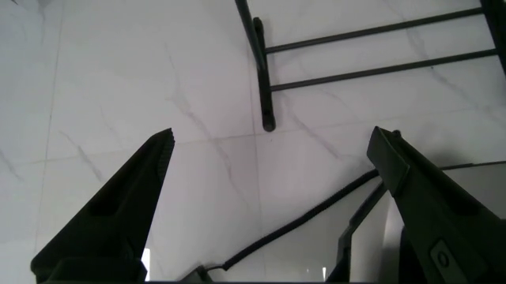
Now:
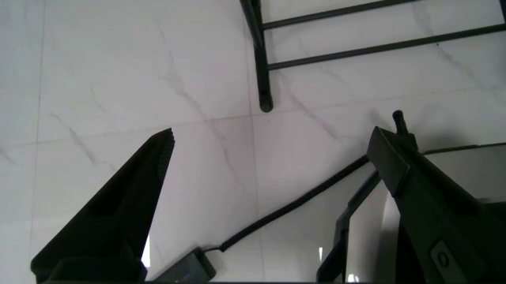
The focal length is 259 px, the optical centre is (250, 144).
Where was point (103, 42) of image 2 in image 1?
[113, 64]
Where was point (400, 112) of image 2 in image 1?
[398, 131]
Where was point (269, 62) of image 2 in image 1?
[271, 84]
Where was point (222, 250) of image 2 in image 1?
[225, 269]
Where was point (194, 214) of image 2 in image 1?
[197, 232]
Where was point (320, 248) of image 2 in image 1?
[323, 267]
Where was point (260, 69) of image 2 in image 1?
[263, 91]
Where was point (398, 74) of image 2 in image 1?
[396, 95]
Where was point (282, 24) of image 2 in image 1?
[284, 49]
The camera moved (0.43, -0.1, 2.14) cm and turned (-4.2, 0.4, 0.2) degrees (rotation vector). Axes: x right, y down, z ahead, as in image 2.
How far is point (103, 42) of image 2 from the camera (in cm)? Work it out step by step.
Same point in image 1: (113, 64)
Lens distortion: small
With the camera's turn undone = (113, 64) rotated by (4.2, -0.4, -0.2) degrees = (107, 43)
Disparity in x = 107 - 103 = 4 px, too small to triangulate
Depth ≈ 94.0 cm
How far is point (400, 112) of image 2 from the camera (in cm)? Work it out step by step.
Same point in image 1: (398, 131)
Lens distortion: small
With the camera's turn undone = (398, 131) rotated by (4.2, -0.4, -0.2) degrees = (396, 111)
Disparity in x = 396 - 400 = -4 px, too small to triangulate
Depth ≈ 67.6 cm
